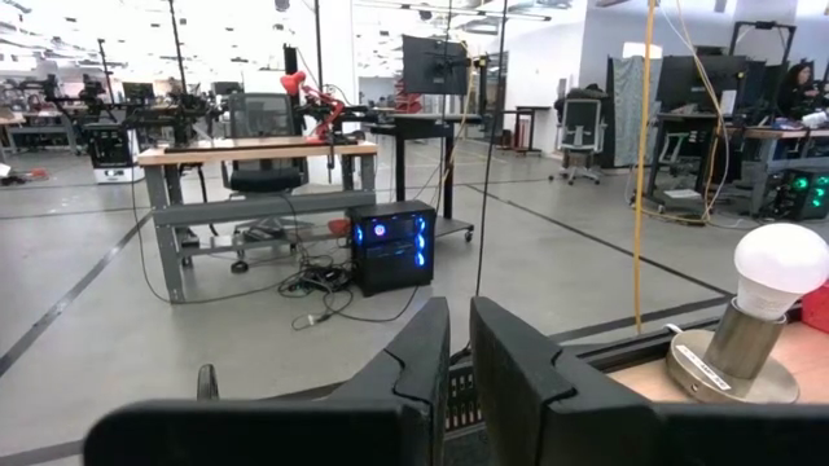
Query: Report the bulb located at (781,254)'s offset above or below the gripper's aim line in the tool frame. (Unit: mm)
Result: Down by 64 mm
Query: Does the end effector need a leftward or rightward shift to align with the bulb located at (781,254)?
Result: Right
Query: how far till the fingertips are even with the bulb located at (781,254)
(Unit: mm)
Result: 195 mm
